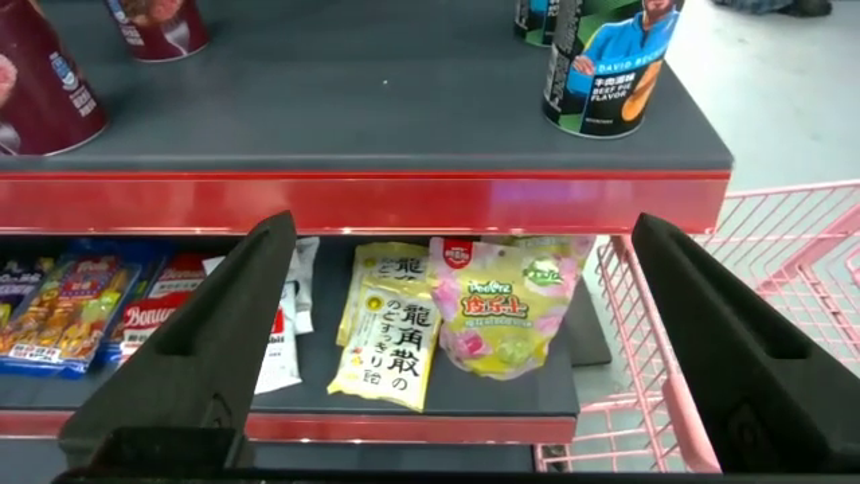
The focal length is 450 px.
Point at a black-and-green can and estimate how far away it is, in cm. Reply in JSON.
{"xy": [613, 32], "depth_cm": 23.4}
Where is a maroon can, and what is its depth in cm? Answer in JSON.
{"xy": [163, 28], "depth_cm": 36.4}
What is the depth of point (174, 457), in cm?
6.3
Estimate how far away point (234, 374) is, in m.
0.087
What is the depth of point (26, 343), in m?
0.649
